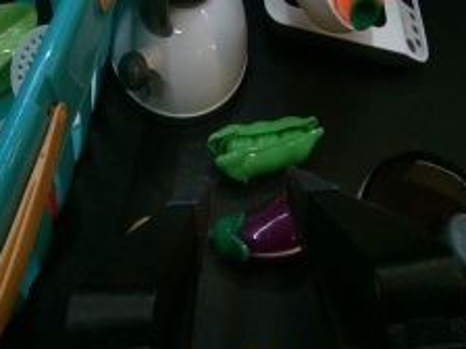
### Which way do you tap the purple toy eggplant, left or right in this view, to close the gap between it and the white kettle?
left

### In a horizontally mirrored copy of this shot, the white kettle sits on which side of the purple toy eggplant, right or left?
right

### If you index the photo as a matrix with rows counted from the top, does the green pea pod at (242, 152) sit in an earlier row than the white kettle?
no

